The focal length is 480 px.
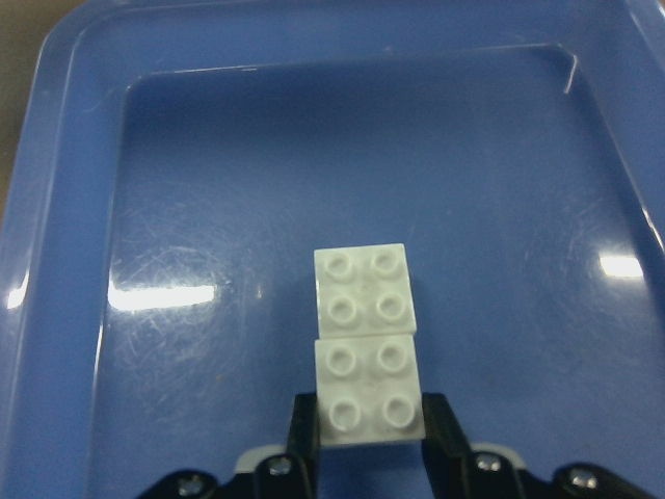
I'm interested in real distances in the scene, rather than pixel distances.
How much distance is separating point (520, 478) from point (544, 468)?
5.8cm

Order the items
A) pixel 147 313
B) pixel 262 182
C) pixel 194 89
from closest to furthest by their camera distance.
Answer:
pixel 147 313 → pixel 262 182 → pixel 194 89

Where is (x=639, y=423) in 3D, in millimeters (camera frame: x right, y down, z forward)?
(102, 60, 161)

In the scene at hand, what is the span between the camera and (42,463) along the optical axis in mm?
145

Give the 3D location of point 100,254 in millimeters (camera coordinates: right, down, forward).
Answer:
(-93, 3, 187)

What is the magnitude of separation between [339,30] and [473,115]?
7.4cm

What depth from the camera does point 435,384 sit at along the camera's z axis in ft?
0.55

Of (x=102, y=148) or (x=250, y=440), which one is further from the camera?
(x=102, y=148)

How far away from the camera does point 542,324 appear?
6.94 inches

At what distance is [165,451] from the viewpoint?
0.517 feet

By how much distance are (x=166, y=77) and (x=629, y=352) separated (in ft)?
0.75

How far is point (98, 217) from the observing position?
0.630 feet

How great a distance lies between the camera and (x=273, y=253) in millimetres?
189

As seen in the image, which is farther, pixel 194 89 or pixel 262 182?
pixel 194 89

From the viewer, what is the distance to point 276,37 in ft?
0.73

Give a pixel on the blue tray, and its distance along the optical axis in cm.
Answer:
(62,207), 17.6 cm

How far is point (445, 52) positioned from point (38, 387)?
21.9cm

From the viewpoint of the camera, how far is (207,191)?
202mm
